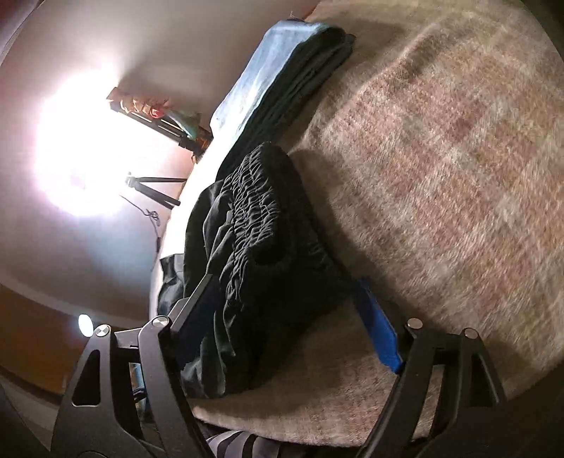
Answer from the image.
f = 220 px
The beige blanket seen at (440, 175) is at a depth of 85 mm.
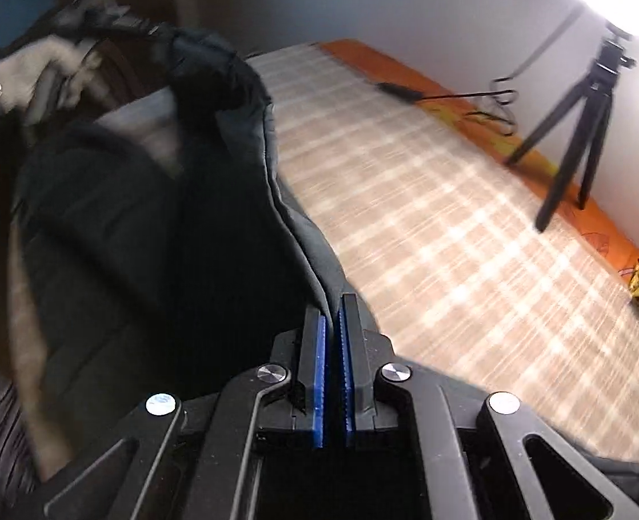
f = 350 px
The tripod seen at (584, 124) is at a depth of 250 mm.
